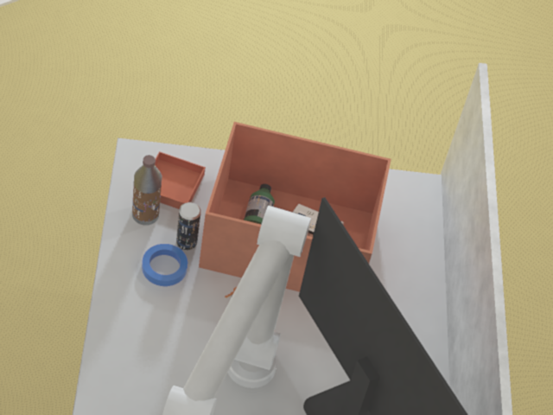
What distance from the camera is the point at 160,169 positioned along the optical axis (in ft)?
11.06

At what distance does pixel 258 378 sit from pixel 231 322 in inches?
11.05

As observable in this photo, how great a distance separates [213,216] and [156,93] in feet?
4.81

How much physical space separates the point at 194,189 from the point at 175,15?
149.8 cm

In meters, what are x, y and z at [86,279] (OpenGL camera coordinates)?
(-0.573, -0.218, -3.920)

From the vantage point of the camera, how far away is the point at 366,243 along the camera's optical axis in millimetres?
3282

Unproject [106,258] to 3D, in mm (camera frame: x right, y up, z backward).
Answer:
(-417, -124, -3184)

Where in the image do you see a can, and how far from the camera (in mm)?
(188, 226), 3143 mm

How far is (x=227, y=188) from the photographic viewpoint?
132.21 inches

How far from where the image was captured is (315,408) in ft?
9.80

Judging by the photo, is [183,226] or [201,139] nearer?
[183,226]

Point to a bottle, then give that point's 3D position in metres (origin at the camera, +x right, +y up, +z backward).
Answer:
(147, 192), at (-0.314, 0.037, -3.154)

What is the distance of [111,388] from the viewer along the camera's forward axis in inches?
116.75

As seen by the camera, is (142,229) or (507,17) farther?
(507,17)

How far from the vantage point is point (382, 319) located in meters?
2.65

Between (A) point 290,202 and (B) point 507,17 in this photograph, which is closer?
(A) point 290,202

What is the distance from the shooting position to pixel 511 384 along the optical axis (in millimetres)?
3873

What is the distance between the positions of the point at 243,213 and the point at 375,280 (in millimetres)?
763

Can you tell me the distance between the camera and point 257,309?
2776mm
